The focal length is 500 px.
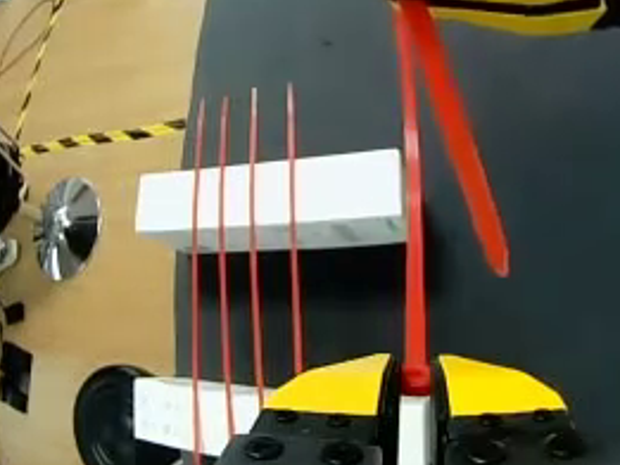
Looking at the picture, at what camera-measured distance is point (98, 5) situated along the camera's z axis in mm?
2040

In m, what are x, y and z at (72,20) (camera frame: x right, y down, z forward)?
(-1.194, -0.932, 2.076)

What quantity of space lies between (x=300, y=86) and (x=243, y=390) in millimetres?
377

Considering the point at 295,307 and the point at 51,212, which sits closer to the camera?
the point at 295,307

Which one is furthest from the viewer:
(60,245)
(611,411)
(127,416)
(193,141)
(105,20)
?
(105,20)

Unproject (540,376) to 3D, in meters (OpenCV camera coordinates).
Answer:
(0.220, 0.152, 0.453)

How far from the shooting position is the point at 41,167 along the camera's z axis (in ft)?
6.116

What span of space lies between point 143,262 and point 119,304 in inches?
6.60

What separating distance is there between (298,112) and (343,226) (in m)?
0.211

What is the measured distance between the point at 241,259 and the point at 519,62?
0.406 metres

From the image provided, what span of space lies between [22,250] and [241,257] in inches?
63.81

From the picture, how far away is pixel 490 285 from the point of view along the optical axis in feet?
1.612

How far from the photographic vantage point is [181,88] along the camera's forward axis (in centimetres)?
171.3

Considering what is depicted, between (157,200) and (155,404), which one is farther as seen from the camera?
(157,200)

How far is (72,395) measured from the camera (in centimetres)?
155.5

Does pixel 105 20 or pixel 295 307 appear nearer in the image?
pixel 295 307

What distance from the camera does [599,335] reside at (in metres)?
0.440

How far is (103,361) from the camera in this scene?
1.540 m

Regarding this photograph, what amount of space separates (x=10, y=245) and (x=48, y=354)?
46.1cm

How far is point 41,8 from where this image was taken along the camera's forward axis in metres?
2.217

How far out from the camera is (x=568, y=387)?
17.34 inches

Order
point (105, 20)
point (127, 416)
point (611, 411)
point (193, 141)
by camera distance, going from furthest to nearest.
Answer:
1. point (105, 20)
2. point (127, 416)
3. point (193, 141)
4. point (611, 411)

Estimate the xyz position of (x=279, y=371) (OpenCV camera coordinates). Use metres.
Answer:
(-0.038, 0.153, 0.541)
